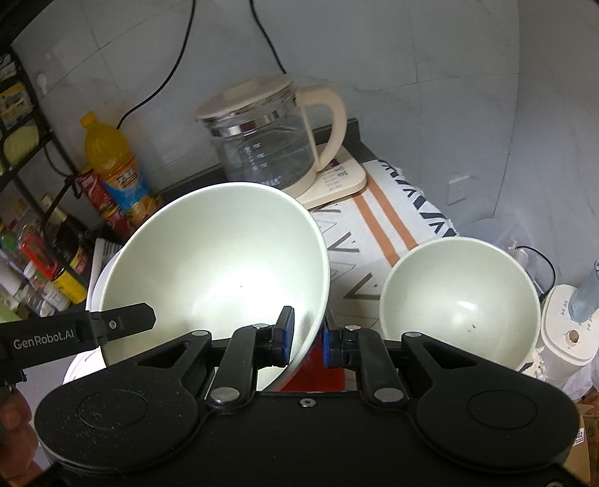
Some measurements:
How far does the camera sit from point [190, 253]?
approx. 18.7 centimeters

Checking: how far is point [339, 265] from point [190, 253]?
approx. 20.9 centimeters

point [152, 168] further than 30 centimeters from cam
yes

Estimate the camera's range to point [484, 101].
approx. 56.4 centimeters

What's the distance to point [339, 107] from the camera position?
approx. 36.9 centimeters

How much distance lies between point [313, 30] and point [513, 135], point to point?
approx. 70.1 centimeters

